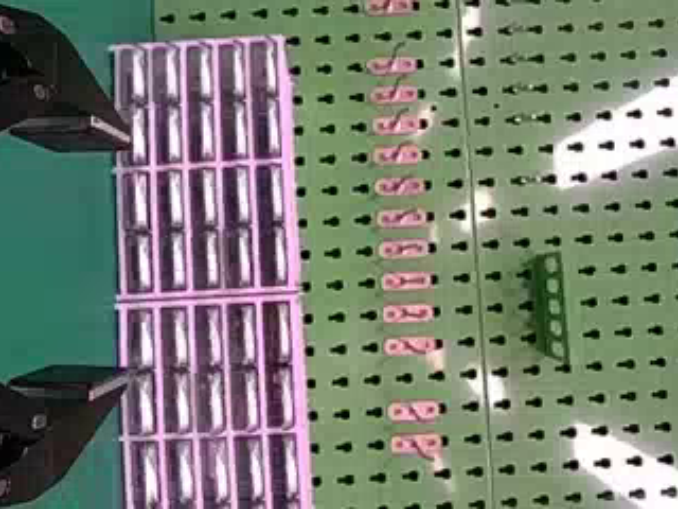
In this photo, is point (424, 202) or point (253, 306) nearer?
point (253, 306)

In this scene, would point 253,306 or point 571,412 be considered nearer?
point 253,306

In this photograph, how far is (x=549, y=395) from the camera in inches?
27.93

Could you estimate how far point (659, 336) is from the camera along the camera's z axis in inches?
28.32

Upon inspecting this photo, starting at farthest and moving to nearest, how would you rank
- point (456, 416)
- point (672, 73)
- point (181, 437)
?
point (672, 73), point (456, 416), point (181, 437)

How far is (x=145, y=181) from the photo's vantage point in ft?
1.840

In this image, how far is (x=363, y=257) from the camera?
0.718m

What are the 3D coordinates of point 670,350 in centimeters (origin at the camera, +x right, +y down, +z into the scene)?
(51.6, 15.0, 71.9)

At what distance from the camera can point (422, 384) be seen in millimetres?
707

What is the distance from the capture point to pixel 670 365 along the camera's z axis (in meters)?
0.717

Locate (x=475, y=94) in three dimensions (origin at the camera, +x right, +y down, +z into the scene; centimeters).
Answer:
(21.9, -25.8, 74.4)

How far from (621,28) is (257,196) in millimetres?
670

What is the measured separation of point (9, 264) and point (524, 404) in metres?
0.692

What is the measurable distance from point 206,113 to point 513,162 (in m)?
0.474

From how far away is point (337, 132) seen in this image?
2.397 ft

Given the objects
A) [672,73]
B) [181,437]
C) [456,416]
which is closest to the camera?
[181,437]

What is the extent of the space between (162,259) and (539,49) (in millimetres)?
667

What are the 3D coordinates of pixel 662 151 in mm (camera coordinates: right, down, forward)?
(516, -165, 741)

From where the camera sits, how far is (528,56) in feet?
2.450

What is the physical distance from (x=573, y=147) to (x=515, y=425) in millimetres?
452

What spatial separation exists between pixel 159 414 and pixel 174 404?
0.069ft

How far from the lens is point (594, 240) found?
72.9 cm

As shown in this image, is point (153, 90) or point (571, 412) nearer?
point (153, 90)
